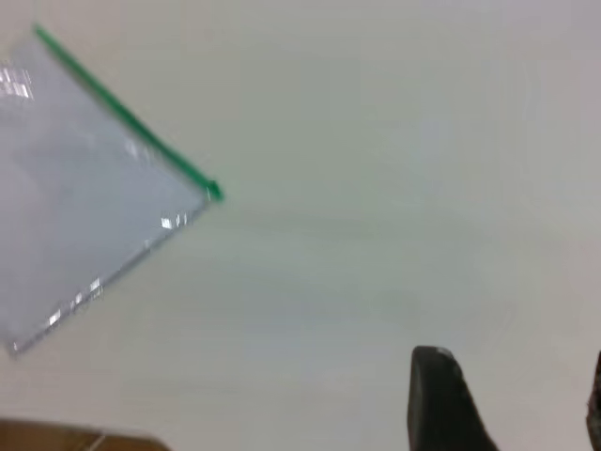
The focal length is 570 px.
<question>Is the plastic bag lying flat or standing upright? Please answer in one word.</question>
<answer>Flat</answer>
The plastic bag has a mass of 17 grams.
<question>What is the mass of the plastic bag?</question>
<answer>The plastic bag has a mass of 17 grams.</answer>
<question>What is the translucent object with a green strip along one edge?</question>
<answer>It is a clear plastic zipper bag.</answer>
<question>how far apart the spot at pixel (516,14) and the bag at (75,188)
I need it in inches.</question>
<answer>20.6</answer>
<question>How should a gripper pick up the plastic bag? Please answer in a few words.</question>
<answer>Pinch one edge gently.</answer>
